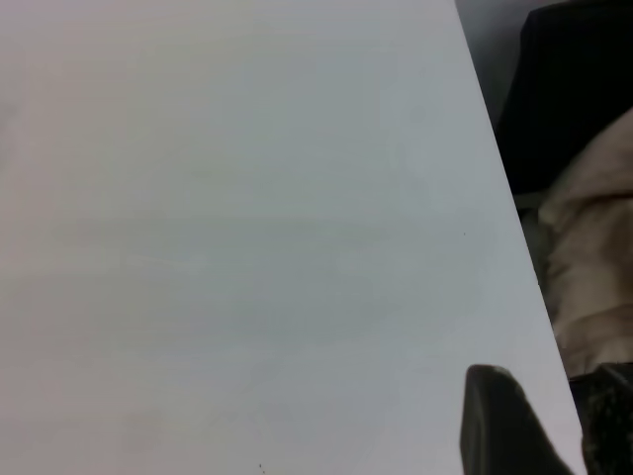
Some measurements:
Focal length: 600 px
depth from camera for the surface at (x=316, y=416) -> 44 centimeters
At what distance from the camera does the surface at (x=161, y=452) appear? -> 42 centimeters
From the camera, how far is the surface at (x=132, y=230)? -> 50 centimeters
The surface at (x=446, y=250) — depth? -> 53 centimeters
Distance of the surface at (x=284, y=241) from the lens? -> 51 centimeters
